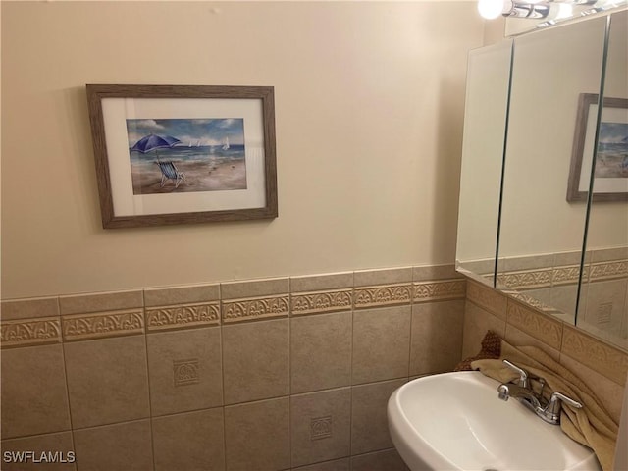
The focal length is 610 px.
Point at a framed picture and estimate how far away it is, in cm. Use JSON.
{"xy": [183, 153], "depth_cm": 142.6}
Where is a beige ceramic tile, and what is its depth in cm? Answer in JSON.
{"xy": [107, 381], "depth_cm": 148.5}
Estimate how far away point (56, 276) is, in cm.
141.7
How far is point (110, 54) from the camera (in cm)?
136.2
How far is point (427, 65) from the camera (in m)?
1.563
